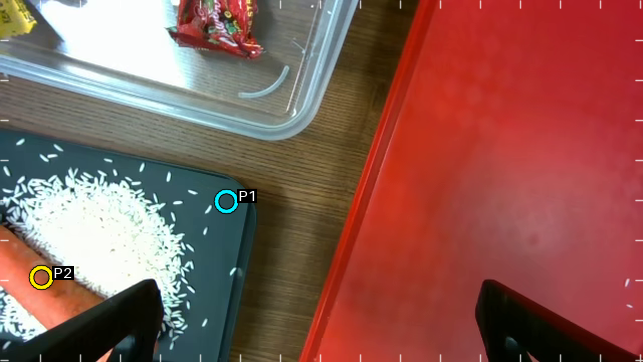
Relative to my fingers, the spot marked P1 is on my left.
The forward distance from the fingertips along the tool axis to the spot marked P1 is 12.8 cm.
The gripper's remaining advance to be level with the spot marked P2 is 8.9 cm.
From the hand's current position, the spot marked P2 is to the left.
